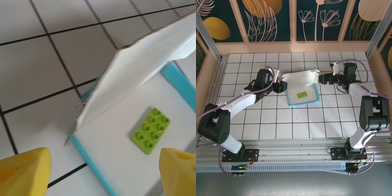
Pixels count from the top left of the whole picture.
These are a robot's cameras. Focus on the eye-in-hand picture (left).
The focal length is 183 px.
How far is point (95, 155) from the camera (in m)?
0.230
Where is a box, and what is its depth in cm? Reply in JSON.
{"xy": [112, 149], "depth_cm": 23.9}
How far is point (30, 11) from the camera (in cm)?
30.0
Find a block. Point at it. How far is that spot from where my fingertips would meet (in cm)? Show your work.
Where the fingertips would meet: at (104, 156), depth ≈ 9.4 cm
Block: at (150, 130), depth ≈ 25.7 cm
Forward = object depth − fingertip depth = 25.7 − 9.4 = 16.3 cm
Right of the fingertips ≈ 6.8 cm
Down from the fingertips ≈ 2.2 cm
Total distance = √(forward² + right² + down²) = √(16.3² + 6.8² + 2.2²) = 17.8 cm
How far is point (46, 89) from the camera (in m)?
0.250
